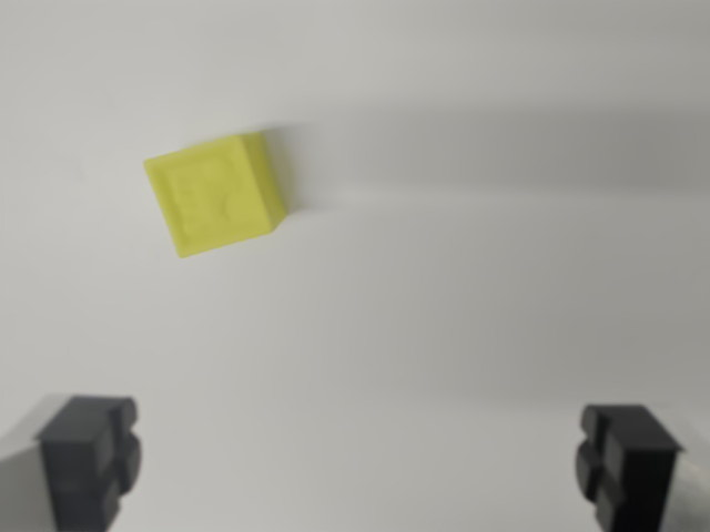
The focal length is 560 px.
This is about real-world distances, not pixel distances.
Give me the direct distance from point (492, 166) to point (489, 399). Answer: Approximately 15.5cm.
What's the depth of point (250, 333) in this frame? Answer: Approximately 37.2cm.
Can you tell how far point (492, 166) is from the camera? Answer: Approximately 34.1cm.
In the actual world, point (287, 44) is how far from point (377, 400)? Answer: Approximately 23.3cm.
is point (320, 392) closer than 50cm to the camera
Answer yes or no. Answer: Yes.
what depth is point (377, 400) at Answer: Approximately 38.2cm.
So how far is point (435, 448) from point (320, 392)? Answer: Approximately 8.9cm.
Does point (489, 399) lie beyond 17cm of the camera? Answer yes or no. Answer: Yes.
